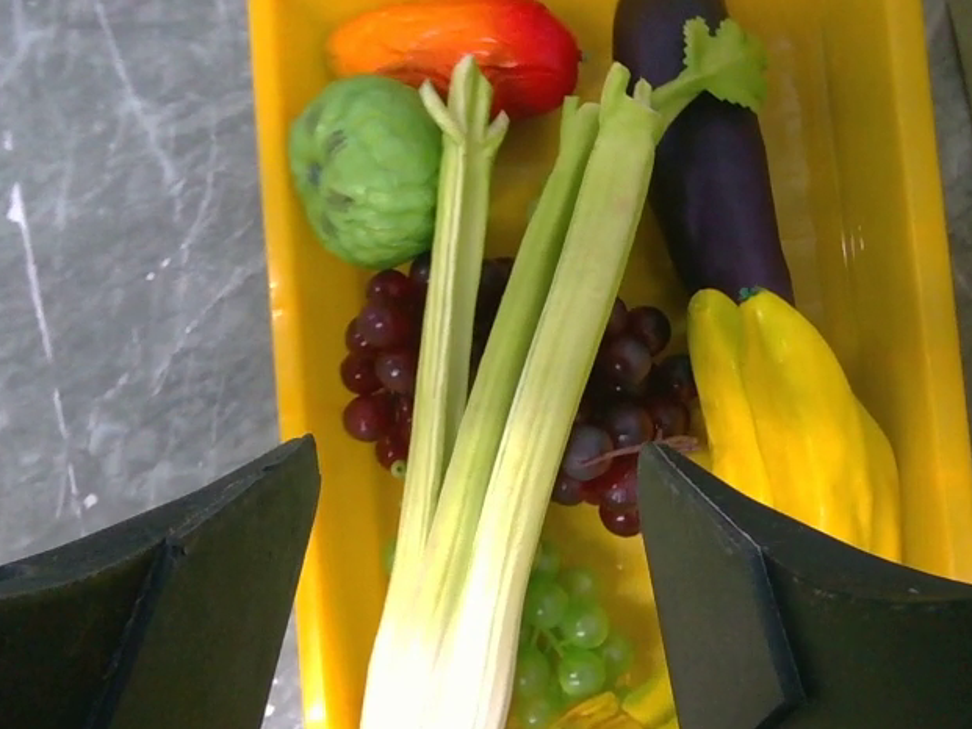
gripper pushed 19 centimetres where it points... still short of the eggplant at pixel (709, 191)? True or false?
False.
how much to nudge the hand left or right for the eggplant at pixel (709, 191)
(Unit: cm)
8.4 centimetres to the right.
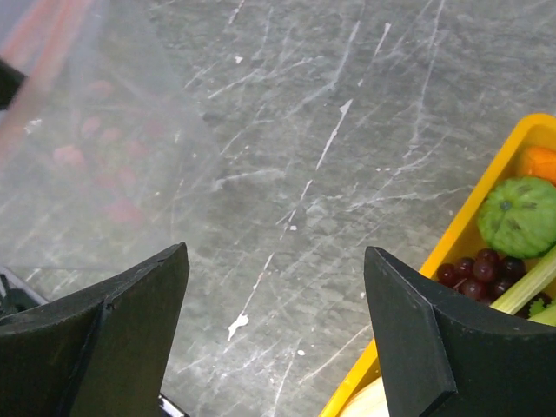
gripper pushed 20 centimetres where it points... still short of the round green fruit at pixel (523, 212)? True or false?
False.
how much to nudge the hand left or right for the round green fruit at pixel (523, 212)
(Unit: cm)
19.8 centimetres to the right.
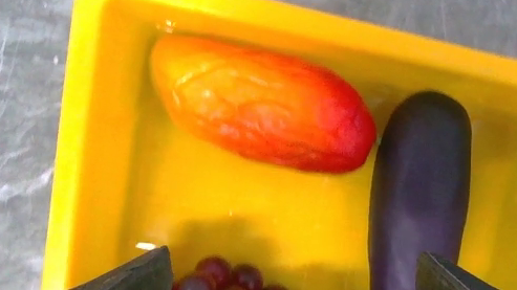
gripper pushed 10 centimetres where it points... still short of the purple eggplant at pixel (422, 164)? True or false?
False.
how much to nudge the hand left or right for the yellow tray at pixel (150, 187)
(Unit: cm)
8.4 centimetres to the left.
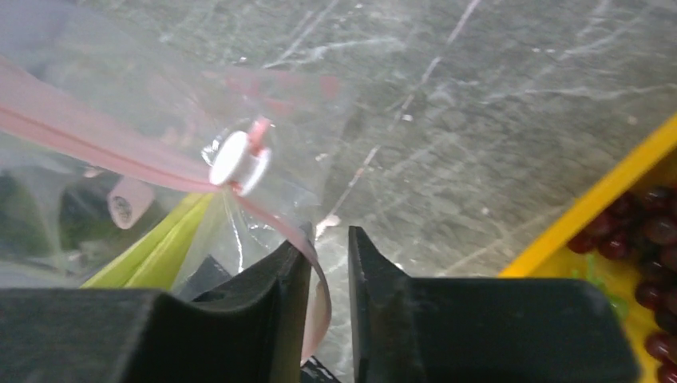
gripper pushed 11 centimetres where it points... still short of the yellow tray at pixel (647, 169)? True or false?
False.
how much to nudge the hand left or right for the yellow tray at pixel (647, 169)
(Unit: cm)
21.7 centimetres to the right.
